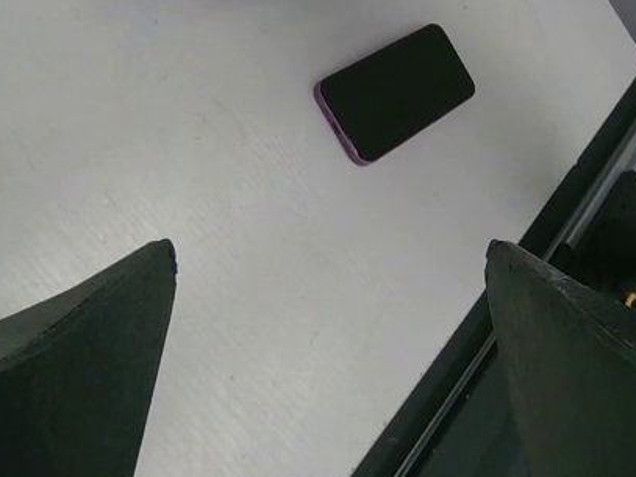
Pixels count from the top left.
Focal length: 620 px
Question: In this image, how far are the gripper's fingertips from the phone near (400, 88), in meters?
Answer: Around 0.344 m.

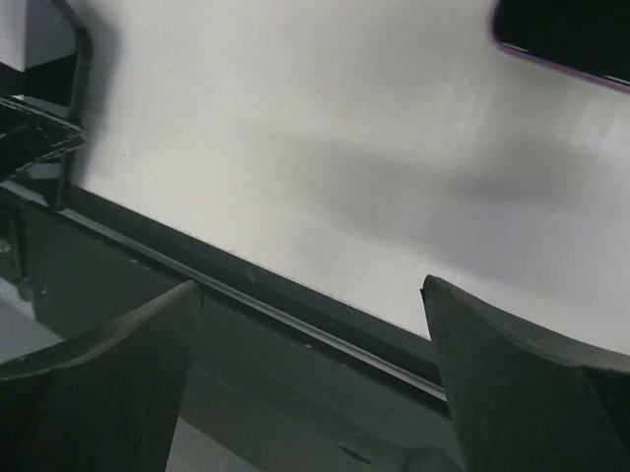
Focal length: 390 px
Question: In this image, how far are the gripper's fingertips from the phone near (581, 36), in meters?
Answer: Around 0.130 m.

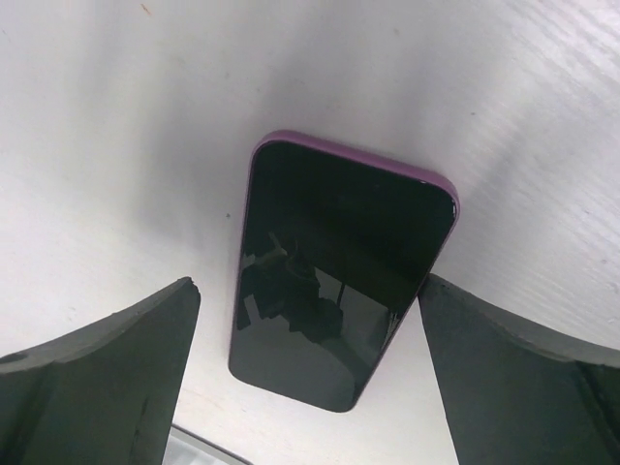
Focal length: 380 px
Question: In this image, how far are the gripper's fingertips from the phone near (347, 228), in meters?
Answer: Around 0.028 m.

